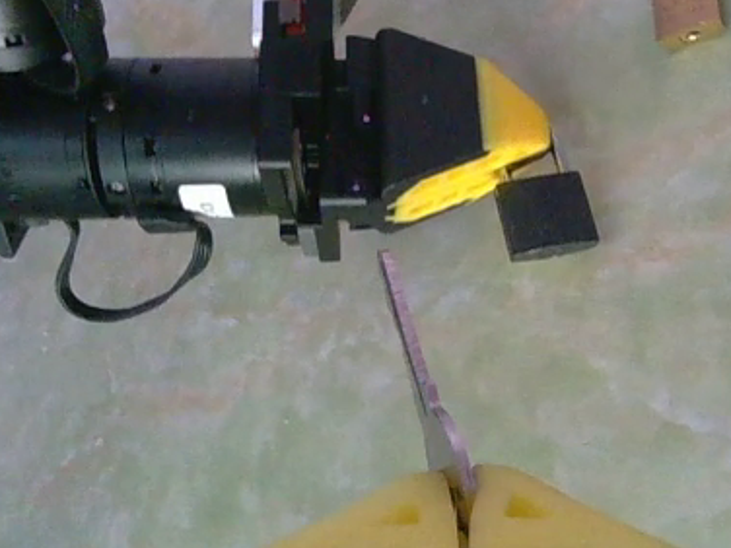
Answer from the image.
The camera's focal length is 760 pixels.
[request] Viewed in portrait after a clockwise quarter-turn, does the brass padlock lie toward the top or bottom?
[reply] bottom
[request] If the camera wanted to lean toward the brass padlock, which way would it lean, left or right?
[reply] right
